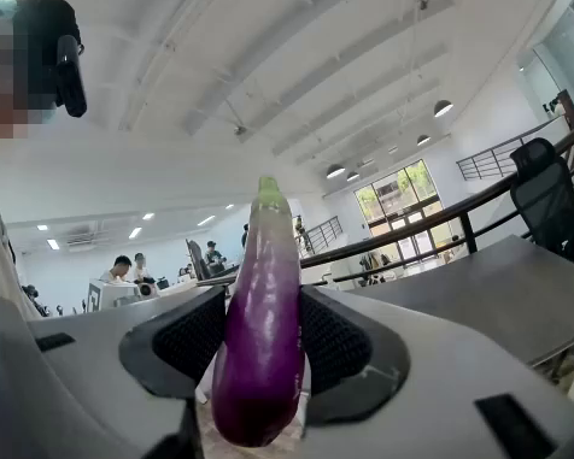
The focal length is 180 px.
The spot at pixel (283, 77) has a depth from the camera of 2.549 meters.
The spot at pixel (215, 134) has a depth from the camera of 3.240 meters.
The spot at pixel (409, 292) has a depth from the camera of 0.883 meters.
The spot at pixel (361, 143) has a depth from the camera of 6.421 meters.
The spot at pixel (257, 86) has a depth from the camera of 2.510 meters.
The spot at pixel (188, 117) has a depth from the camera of 2.466 meters.
